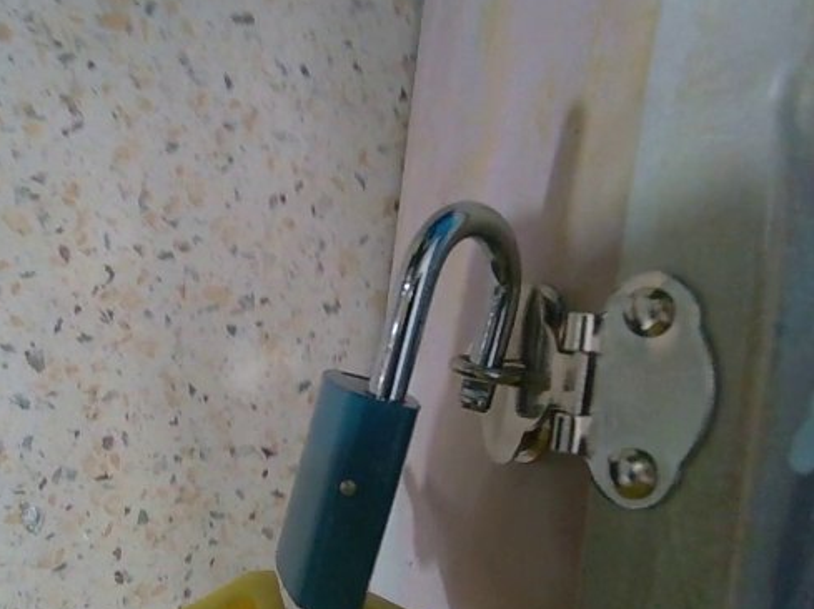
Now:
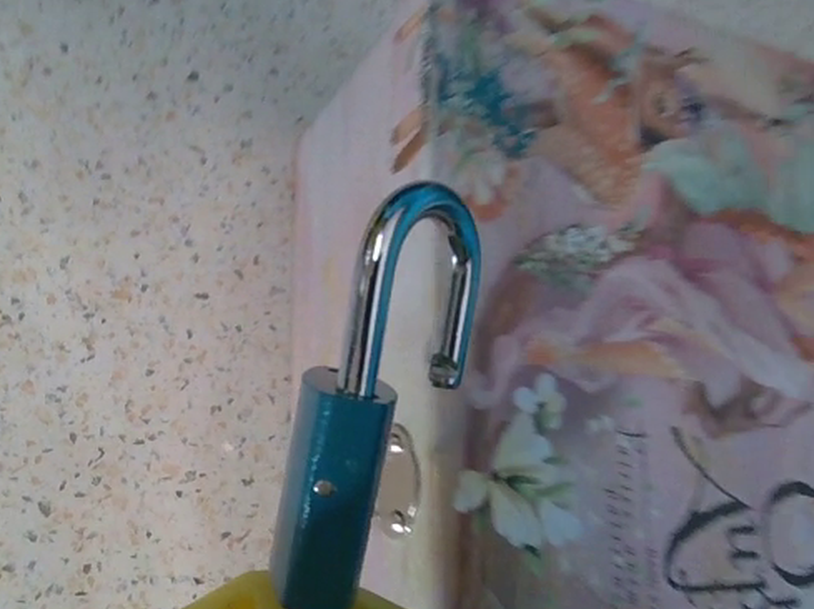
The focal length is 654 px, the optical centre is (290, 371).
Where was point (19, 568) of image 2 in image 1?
[10, 447]
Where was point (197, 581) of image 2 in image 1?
[266, 453]
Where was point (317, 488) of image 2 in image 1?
moved
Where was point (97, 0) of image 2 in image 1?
out of view
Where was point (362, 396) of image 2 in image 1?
moved
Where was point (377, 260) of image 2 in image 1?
moved
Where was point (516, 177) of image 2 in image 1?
out of view
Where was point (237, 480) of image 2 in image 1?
[315, 307]
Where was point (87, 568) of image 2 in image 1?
[108, 442]
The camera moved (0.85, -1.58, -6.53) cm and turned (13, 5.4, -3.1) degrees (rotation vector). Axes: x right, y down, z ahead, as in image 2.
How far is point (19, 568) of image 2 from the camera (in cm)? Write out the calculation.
In image 1: (10, 447)
Lens distortion: small
Without the rotation = (10, 447) rotated by (-13, -5.4, 3.1) degrees = (-92, 593)
Disparity in x = -92 - 19 = -111 px
Pixels from centre = -92 - 290 = -382 px
Depth = (focal length * move right - pixels from centre * move ahead) / disparity = (654 * 0.85 - (-382) * (-6.53)) / (-111) = (555.9 - 2494.46) / (-111) = -1938.56 / (-111) = 17.5 cm
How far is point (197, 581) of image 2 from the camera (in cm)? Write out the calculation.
In image 1: (266, 453)
Lens distortion: small
Without the rotation = (266, 453) rotated by (-13, -5.4, 3.1) degrees = (192, 609)
Disparity in y = 609 - 581 = 28 px
Pixels from centre = 609 - 371 = 238 px
Depth = (focal length * move down - pixels from centre * move ahead) / disparity = (654 * (-1.58) - 238 * (-6.53)) / 28 = (-1033.32 - (-1554.14)) / 28 = 520.82 / 28 = 18.6 cm
